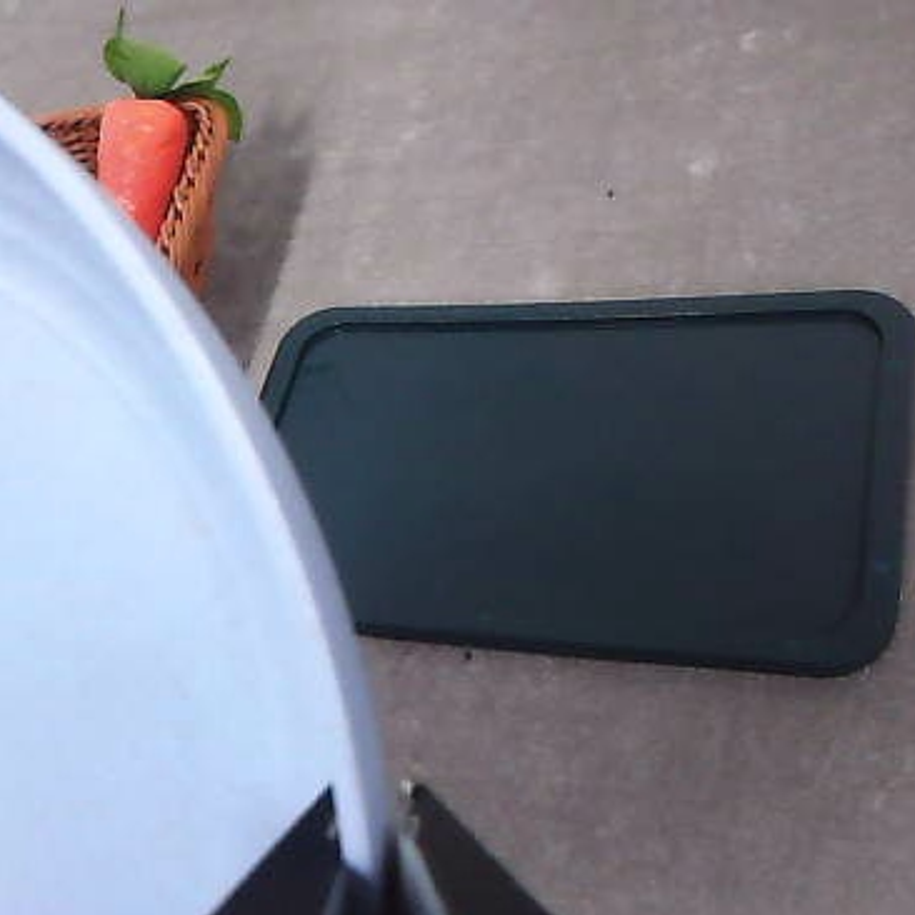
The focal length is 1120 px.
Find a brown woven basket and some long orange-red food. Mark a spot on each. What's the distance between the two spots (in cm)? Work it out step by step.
Brown woven basket: pixel (186, 238), depth: about 51.2 cm
Long orange-red food: pixel (141, 136), depth: about 52.7 cm
Gap in the image plane: about 5.7 cm
Depth gap = 52.7 - 51.2 = 1.5 cm
Total distance = sqrt(gap in the image plane^2 + depth gap^2) = sqrt(5.7^2 + 1.5^2) = 5.9 cm
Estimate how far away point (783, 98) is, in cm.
51.8
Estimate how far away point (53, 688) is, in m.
0.172
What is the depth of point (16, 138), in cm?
12.1
